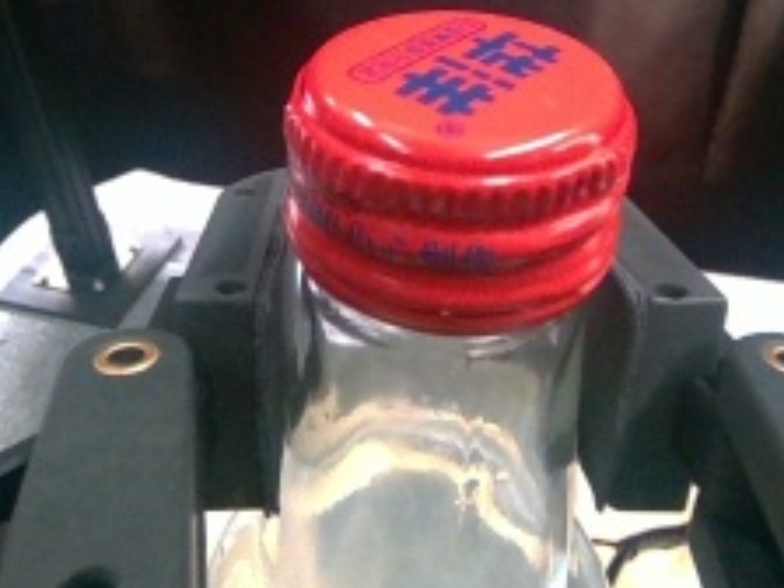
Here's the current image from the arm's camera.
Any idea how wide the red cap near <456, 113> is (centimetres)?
3.3 cm

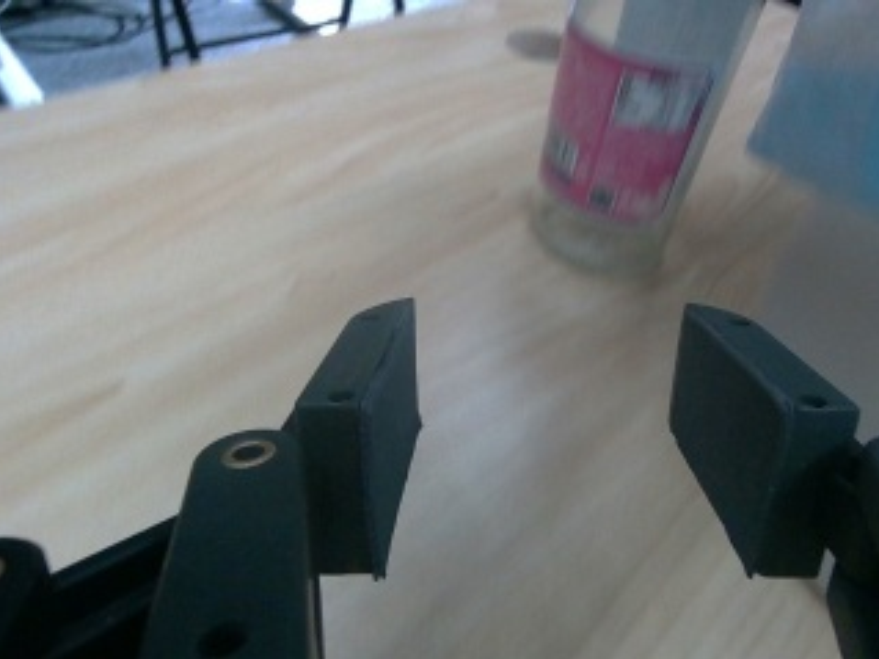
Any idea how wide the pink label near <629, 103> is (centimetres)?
5.1 cm

